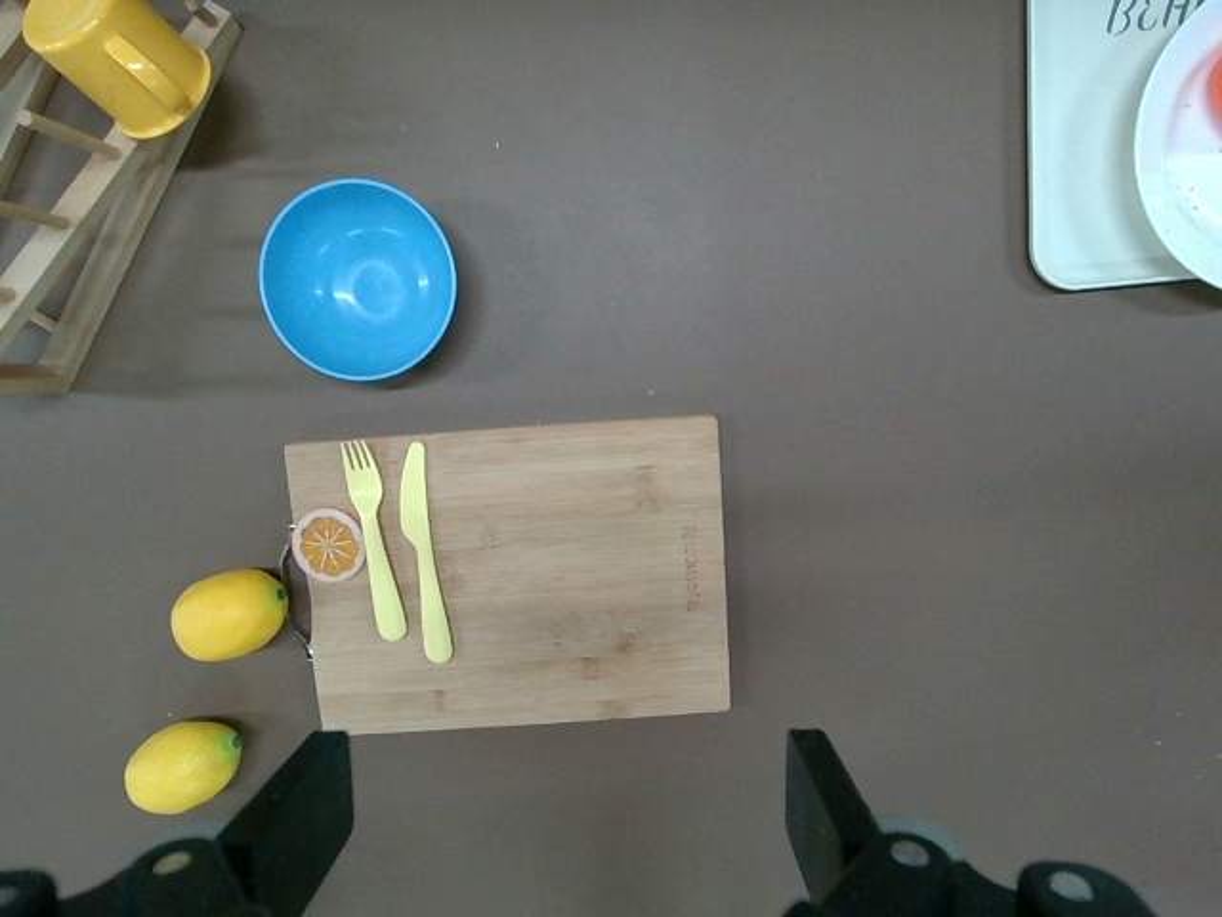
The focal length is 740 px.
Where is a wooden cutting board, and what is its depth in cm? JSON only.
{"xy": [579, 543], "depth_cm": 57.2}
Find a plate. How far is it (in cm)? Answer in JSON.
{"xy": [1177, 144], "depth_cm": 54.9}
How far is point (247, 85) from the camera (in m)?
0.536
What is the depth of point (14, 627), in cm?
59.0
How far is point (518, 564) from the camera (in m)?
0.574
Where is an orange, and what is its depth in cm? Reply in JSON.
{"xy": [329, 543], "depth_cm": 56.7}
